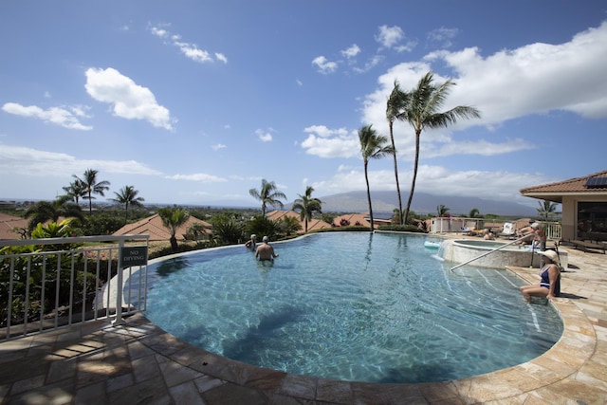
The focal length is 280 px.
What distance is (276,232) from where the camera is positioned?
19984 mm

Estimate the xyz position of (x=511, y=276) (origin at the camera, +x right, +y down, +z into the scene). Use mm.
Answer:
(6409, 2278, 8562)

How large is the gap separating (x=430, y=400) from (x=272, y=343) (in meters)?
2.61

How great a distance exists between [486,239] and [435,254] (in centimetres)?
385

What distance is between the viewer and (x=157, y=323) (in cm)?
508

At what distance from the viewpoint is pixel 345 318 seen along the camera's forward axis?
5598 millimetres

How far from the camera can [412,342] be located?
14.9 ft

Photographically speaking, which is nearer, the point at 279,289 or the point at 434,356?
the point at 434,356

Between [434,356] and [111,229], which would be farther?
[111,229]

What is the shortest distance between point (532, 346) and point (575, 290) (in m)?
3.33

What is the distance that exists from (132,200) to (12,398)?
52.1 m

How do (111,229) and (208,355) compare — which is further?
(111,229)

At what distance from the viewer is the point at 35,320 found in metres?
4.59

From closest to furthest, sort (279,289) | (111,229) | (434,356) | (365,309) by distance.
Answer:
1. (434,356)
2. (365,309)
3. (279,289)
4. (111,229)

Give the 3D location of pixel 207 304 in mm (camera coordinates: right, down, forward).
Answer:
(-2144, 2282, 6195)

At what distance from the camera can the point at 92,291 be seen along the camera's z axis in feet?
21.1

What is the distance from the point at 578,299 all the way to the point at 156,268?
10754 millimetres

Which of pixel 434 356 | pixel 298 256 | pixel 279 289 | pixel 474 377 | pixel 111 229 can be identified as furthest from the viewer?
pixel 111 229

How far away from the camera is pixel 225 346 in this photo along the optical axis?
439cm

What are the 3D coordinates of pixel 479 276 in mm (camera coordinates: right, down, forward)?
(5486, 2307, 8672)

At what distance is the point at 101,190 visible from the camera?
139 ft

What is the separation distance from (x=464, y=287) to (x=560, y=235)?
13.3 meters

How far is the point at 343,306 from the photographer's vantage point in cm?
623
